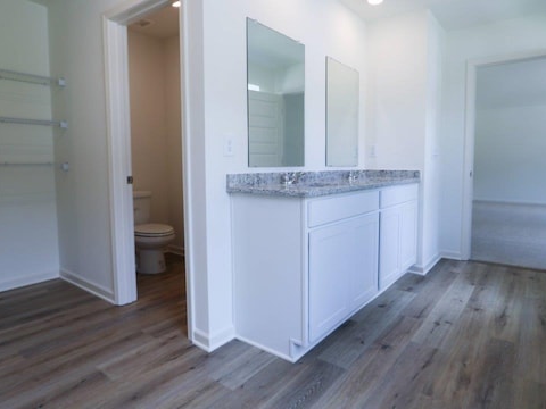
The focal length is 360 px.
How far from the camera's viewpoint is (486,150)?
9405 millimetres

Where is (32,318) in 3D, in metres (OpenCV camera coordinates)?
(-1.58, 0.76, 2.56)

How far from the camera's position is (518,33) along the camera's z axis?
329 centimetres

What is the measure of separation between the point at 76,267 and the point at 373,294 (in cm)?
245

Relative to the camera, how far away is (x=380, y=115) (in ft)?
11.6

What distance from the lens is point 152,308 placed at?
2.67 meters

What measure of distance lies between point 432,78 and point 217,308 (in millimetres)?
2862

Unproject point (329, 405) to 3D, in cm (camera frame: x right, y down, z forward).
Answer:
(25, 87, 155)

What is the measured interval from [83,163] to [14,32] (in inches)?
47.3

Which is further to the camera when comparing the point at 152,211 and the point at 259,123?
the point at 152,211

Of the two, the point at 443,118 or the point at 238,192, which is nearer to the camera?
the point at 238,192

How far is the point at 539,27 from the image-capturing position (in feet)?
10.4

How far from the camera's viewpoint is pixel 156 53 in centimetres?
406

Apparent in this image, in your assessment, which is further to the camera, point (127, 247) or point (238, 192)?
point (127, 247)

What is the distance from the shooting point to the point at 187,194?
2098 mm

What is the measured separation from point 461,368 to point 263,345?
1050mm

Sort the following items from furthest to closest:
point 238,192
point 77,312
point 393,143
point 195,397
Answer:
point 393,143 → point 77,312 → point 238,192 → point 195,397

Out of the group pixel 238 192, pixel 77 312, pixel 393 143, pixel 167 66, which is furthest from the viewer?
pixel 167 66

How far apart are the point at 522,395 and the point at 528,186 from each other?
923cm

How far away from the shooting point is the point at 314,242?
1886mm

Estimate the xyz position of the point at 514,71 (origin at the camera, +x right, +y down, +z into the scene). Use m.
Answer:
(3.80, -2.10, 5.39)

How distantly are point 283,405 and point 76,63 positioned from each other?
2848mm

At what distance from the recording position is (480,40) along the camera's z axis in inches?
138
